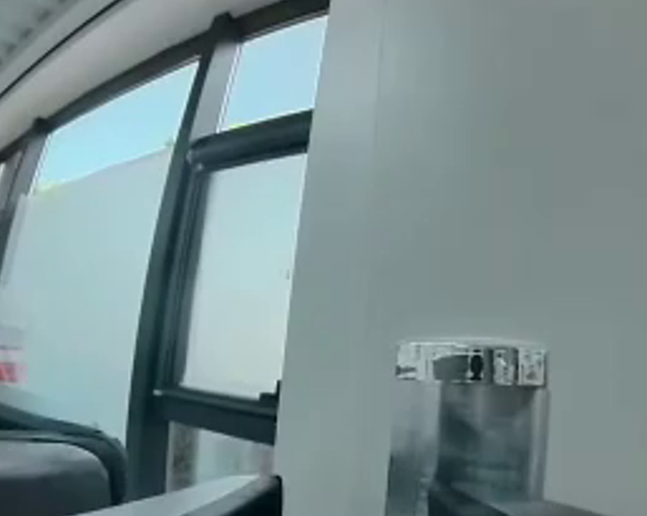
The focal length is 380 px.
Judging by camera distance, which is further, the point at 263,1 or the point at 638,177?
the point at 263,1

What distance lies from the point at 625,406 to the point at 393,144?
112 millimetres

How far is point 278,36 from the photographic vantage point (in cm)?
140.0

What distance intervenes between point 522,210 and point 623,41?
80mm

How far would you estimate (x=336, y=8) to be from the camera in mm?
173

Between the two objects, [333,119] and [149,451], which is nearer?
[333,119]

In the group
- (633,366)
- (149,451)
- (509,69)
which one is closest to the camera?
(633,366)

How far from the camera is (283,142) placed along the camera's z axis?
1.106 m

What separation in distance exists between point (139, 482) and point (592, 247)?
51.18 inches

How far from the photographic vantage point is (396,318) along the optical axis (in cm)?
11.6

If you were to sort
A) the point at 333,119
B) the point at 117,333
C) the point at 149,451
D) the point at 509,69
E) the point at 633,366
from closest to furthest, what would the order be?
1. the point at 633,366
2. the point at 509,69
3. the point at 333,119
4. the point at 149,451
5. the point at 117,333

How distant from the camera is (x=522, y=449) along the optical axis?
9.0 cm

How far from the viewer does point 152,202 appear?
135.9 cm

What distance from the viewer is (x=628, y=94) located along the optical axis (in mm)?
101

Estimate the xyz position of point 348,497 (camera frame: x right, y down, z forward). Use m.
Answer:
(0.007, 0.075, 0.106)

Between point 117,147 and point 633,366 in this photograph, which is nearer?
point 633,366

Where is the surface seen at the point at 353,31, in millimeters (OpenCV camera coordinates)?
(13, -105, 162)

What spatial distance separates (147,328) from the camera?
1.108m

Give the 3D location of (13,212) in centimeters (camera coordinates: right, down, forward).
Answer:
(-193.8, -31.1, 204.4)

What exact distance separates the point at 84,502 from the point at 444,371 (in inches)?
3.90

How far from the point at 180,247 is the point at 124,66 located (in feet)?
4.130

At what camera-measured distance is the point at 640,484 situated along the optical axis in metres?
0.071

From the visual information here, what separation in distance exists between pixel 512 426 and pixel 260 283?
0.985 meters
